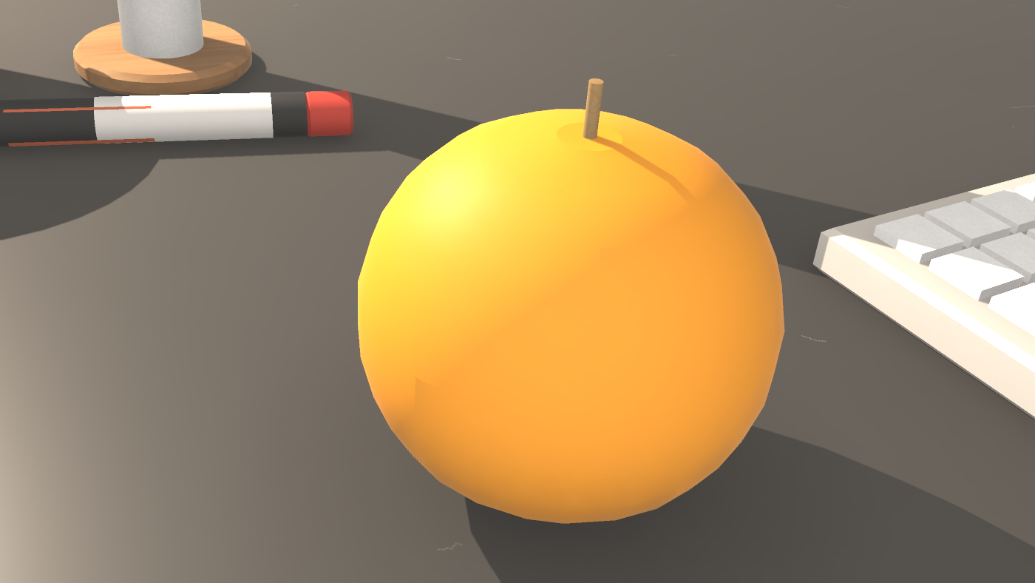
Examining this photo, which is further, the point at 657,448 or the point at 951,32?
the point at 951,32

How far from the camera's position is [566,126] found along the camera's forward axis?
199 millimetres

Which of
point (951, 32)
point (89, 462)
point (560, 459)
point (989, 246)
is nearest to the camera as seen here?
point (560, 459)

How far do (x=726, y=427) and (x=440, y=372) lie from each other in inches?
1.97

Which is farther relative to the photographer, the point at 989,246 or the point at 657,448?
the point at 989,246

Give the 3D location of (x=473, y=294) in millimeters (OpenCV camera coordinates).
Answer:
(-7, 1, 180)

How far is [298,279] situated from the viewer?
0.287m

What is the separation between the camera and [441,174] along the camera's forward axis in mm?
195

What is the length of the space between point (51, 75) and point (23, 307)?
144 mm

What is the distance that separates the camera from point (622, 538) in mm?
219

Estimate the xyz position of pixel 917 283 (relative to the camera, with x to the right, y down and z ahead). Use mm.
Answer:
(100, -2, 282)

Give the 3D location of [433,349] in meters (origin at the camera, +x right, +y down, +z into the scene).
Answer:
(-0.014, 0.009, 0.185)

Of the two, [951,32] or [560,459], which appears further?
[951,32]

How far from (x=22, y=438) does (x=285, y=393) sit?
54mm

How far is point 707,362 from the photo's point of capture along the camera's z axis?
183 mm

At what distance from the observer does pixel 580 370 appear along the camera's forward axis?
0.581 ft

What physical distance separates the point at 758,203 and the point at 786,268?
3.8cm

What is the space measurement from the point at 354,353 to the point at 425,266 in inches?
3.21

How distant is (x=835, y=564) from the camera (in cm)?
21.7

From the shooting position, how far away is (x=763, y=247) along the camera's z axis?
198 mm

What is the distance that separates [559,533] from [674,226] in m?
0.069

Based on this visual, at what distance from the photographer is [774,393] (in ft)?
0.858

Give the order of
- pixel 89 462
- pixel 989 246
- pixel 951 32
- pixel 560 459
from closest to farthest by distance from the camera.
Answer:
pixel 560 459
pixel 89 462
pixel 989 246
pixel 951 32
